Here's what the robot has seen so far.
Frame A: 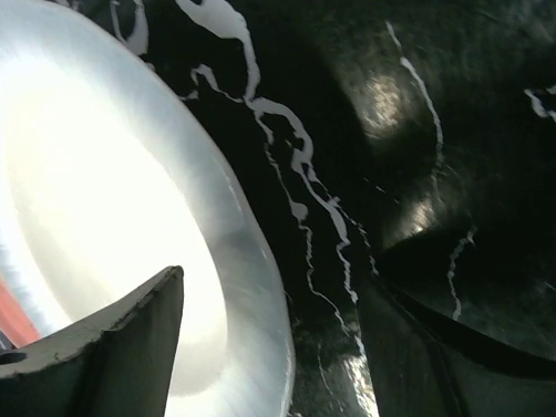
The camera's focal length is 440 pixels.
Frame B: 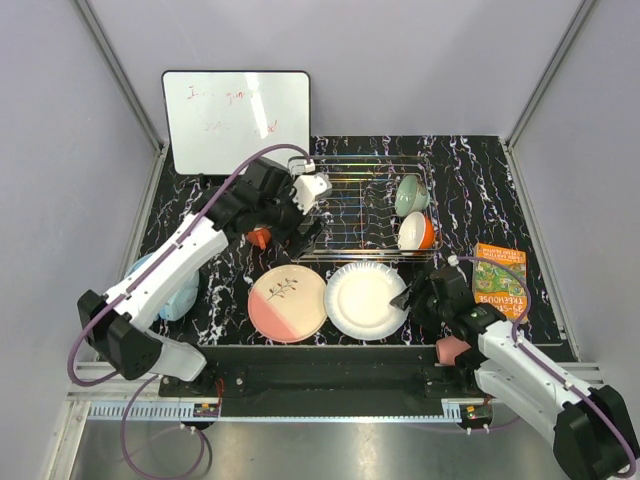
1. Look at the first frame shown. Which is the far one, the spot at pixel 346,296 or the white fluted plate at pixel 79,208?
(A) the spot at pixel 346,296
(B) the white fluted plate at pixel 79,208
(B) the white fluted plate at pixel 79,208
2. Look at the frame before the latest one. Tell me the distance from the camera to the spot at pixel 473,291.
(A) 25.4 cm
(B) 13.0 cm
(B) 13.0 cm
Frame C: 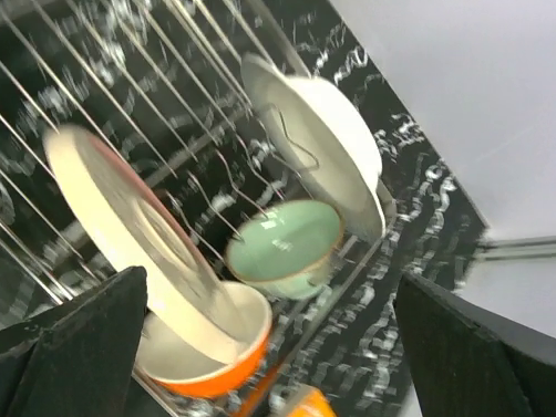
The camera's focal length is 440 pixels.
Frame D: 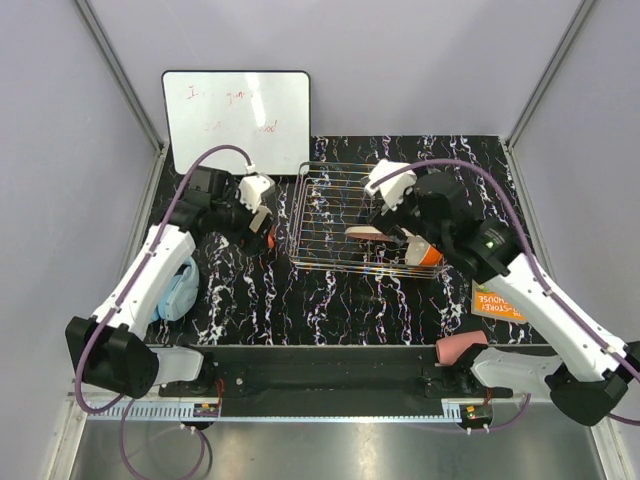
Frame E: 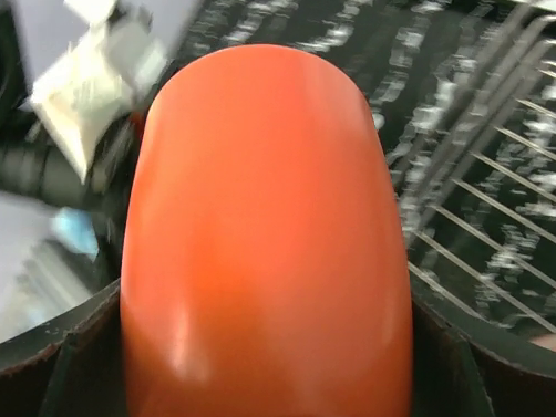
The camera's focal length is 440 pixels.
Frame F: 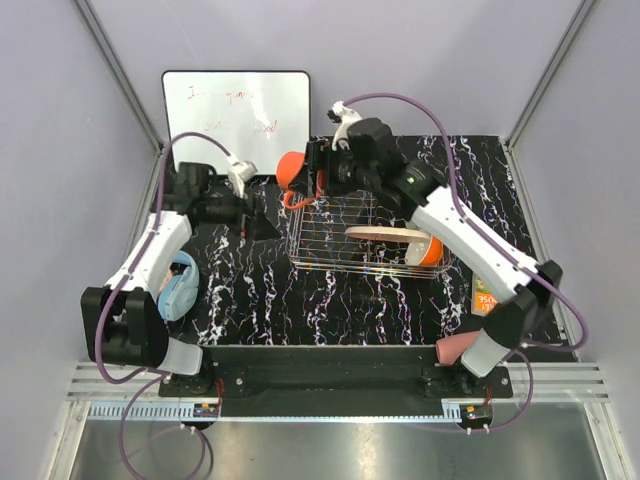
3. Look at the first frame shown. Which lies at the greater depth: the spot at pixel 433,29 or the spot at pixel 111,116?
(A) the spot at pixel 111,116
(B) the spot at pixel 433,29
(A) the spot at pixel 111,116
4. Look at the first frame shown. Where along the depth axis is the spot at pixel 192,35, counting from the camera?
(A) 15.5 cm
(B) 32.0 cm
(A) 15.5 cm
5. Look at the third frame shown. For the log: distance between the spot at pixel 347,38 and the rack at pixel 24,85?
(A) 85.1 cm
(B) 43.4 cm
(B) 43.4 cm
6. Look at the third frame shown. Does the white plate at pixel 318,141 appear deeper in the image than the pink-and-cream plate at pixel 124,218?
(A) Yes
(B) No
(A) Yes
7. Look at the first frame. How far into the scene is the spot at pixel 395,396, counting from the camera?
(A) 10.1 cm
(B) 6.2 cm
(A) 10.1 cm
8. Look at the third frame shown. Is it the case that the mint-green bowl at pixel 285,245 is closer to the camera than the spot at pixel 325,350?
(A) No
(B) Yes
(B) Yes
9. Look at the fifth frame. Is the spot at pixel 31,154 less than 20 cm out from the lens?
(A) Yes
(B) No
(B) No
